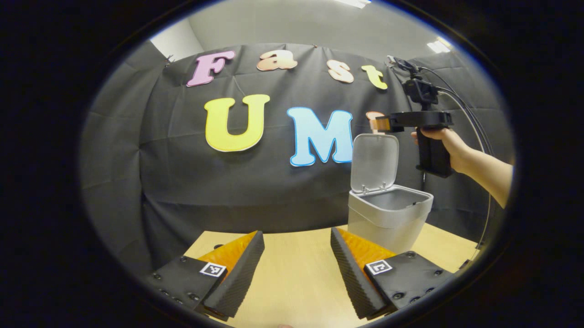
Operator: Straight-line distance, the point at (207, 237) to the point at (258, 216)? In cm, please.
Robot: I get 30.2 cm.
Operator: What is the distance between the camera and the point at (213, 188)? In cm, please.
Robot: I'd estimate 60.5 cm.
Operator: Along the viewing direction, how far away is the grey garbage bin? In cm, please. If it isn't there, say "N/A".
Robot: About 23.7 cm.
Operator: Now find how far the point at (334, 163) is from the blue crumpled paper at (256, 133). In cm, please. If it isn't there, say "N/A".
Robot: N/A
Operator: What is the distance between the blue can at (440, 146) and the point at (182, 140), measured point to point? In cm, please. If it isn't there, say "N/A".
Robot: N/A
